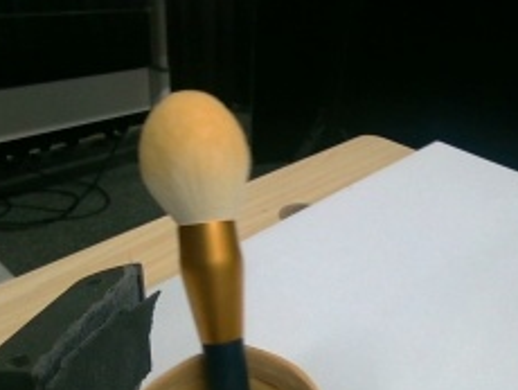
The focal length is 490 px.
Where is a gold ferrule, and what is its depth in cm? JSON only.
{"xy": [210, 251], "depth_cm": 18.2}
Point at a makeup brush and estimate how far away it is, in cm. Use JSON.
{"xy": [192, 143], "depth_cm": 17.6}
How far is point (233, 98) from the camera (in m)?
2.419
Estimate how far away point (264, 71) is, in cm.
157.5
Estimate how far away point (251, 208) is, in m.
0.485
